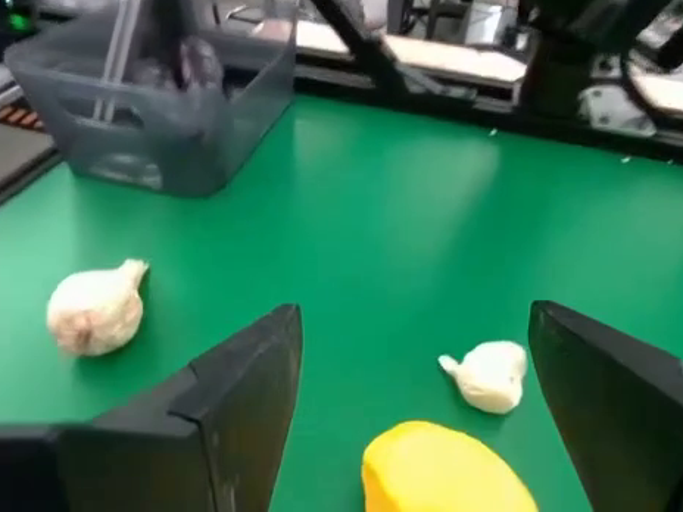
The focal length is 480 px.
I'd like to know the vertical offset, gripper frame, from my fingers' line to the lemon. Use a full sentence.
The vertical component of the lemon's offset from the gripper axis, in the wrist image, is 7.9 cm down.

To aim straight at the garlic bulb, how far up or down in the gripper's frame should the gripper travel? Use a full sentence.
Viewed through the wrist-mounted camera, the garlic bulb is displaced vertically from the gripper's boresight by 8.2 cm down.

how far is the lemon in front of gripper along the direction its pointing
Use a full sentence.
Along where the gripper points, the separation between its tips and the lemon is 3.6 cm.

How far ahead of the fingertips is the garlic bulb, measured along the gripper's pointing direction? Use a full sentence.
Along where the gripper points, the separation between its tips and the garlic bulb is 9.4 cm.

